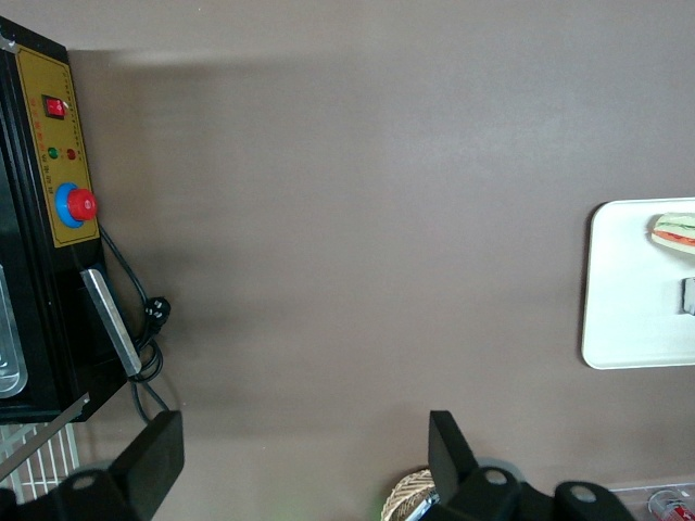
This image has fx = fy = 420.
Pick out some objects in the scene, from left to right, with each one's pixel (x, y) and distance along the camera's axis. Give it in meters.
1. gray plastic object: [13, 370], 0.459 m
2. white wire rack: [35, 458], 0.615 m
3. black power cord: [156, 310], 0.581 m
4. white tray: [634, 317], 0.618 m
5. clear plastic container: [652, 503], 0.678 m

